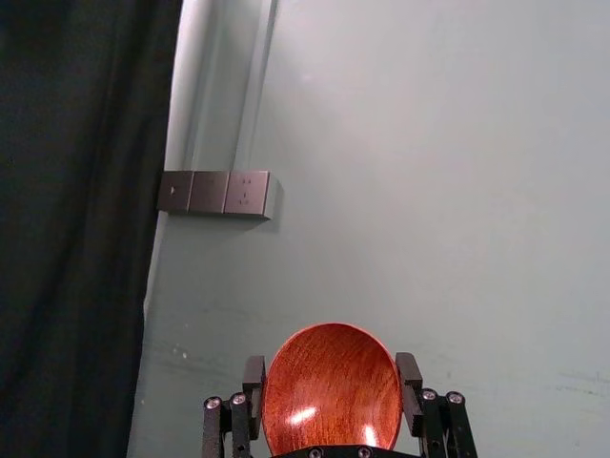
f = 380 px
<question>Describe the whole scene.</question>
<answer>A plain grey-green wall fills most of the view, with dark fabric hanging down the left side. A row of three dark panels, at least one with socket holes, is mounted on the wall near the fabric. At the bottom, black gripper fingers sit on either side of a shiny reddish wooden bowl.</answer>
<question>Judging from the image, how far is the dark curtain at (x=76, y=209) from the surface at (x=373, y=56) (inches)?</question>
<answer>About 24.9in</answer>
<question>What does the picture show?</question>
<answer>A gripper holds a glossy reddish-brown wooden bowl in front of a pale grey wall.</answer>
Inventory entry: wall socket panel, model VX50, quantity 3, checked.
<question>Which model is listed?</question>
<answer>The listed model is VX50.</answer>
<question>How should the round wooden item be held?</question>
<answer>Gently, by its opposite sides.</answer>
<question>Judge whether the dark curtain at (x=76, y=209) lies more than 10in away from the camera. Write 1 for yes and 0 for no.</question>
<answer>1</answer>
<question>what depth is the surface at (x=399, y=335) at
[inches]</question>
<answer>About 24.2in</answer>
